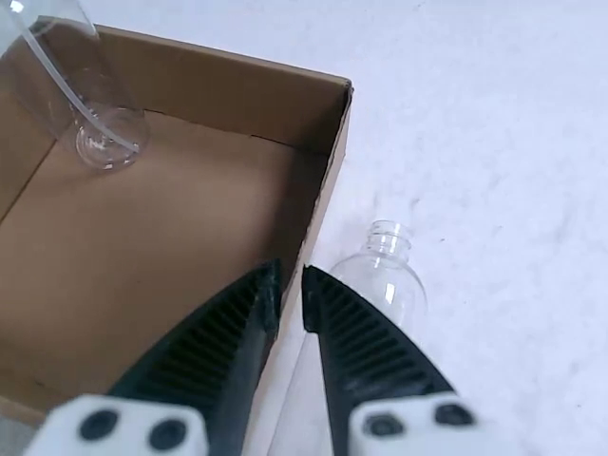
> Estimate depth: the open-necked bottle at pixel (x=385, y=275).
21.4 cm
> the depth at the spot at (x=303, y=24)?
30.9 cm
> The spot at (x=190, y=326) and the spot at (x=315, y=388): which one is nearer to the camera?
the spot at (x=190, y=326)
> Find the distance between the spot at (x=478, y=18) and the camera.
31.2 cm
